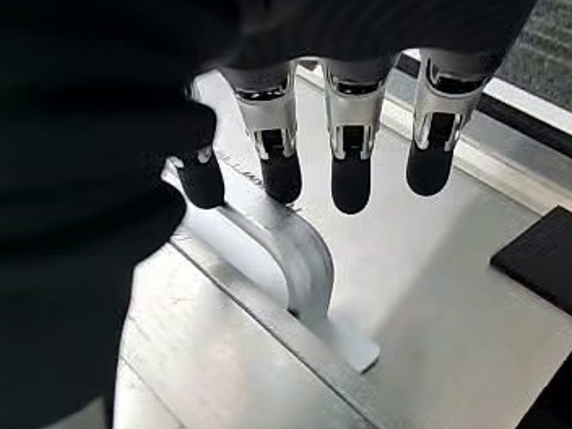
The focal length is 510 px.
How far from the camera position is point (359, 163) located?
6.74 inches

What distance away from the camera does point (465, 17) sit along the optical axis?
0.093 m

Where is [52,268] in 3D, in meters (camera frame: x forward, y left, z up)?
(0.053, 0.023, -0.006)

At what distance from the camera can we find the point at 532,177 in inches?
11.71

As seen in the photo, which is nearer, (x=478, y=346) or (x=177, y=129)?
(x=177, y=129)

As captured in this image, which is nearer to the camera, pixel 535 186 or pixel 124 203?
pixel 124 203

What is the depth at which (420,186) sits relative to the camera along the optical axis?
0.562 feet

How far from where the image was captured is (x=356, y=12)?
88 millimetres

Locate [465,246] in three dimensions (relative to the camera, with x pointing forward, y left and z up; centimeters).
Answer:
(26.0, -9.4, -1.7)

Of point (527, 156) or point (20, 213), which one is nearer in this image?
point (20, 213)

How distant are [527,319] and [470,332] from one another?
0.032m

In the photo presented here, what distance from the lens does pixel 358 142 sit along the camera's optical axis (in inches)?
6.54

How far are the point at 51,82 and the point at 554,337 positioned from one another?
0.238 metres

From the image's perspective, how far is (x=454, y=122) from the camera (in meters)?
0.154

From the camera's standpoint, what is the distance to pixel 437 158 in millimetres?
164

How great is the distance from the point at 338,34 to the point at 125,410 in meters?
0.117

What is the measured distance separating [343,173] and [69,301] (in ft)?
0.417

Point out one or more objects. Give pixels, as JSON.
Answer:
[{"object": "metal handle", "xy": [293, 268]}]
